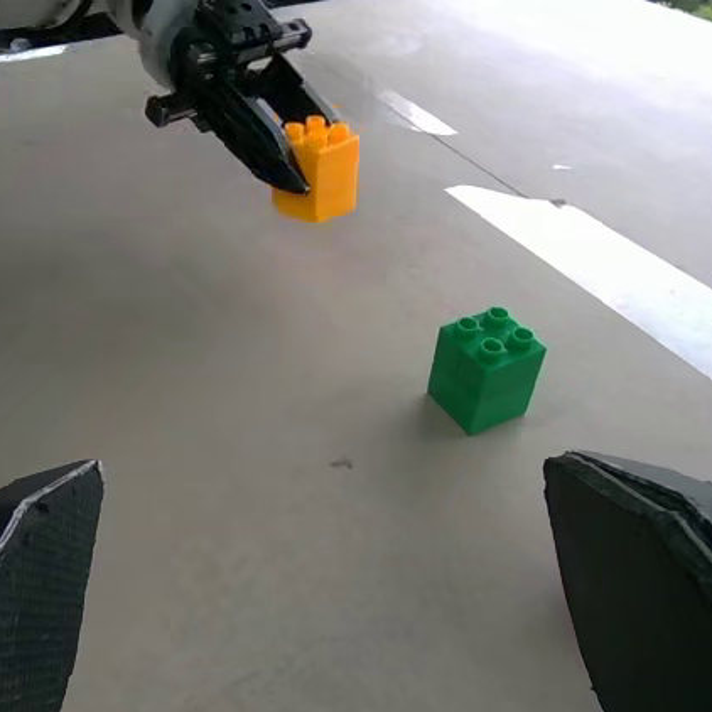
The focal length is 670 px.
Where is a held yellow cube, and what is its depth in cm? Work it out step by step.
Location: (318, 164)
Edges: (309, 221), (329, 123)
Apparent size = √((329 − 309)² + (221 − 123)²) = 100 px
Physical size ≈ 4.9 cm
Depth = focal length × physical size / apparent size = 670 × 4.9 / 100 = 32.8 cm
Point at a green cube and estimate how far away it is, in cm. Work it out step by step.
Location: (488, 366)
Edges: (443, 409), (526, 327)
Apparent size = √((526 − 443)² + (409 − 327)²) = 117 px
Physical size ≈ 4.8 cm
Depth = focal length × physical size / apparent size = 670 × 4.8 / 117 = 27.5 cm
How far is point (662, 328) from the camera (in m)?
0.321
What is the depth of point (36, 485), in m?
0.086
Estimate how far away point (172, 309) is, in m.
0.339
